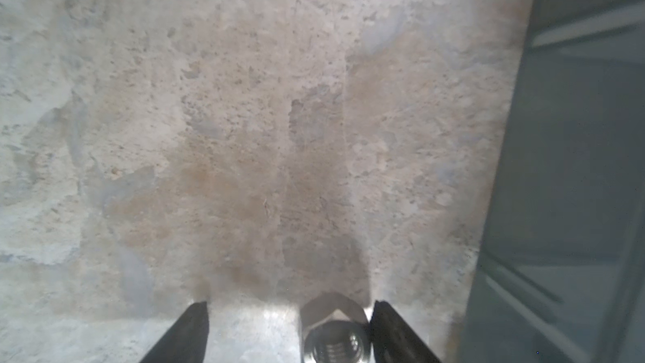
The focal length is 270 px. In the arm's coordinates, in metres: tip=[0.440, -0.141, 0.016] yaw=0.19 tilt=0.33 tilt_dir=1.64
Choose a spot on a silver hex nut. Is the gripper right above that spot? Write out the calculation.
Silver hex nut: pixel (336, 348)
Where the gripper would land: (287, 303)
Offset right in the picture ≈ 0.015 m
Offset up in the picture ≈ -0.005 m
Picture right, in the arm's axes = (cos(yaw), sin(yaw)) = (cos(0.19), sin(0.19)) = (0.982, 0.189)
Picture up, in the arm's axes = (-sin(yaw), cos(yaw)) = (-0.189, 0.982)
Move = offset right × picture right + offset up × picture up = 0.015 × (0.982, 0.189) + (-0.005) × (-0.189, 0.982) = (0.016, -0.002) m
New position = tip + move = (0.440, -0.141) + (0.016, -0.002) = (0.456, -0.143) m
Distance to move = √(0.016² + (-0.002)²) = 0.016 m
Lined up (within 0.02 m)? 0.016 < 0.02, so yes
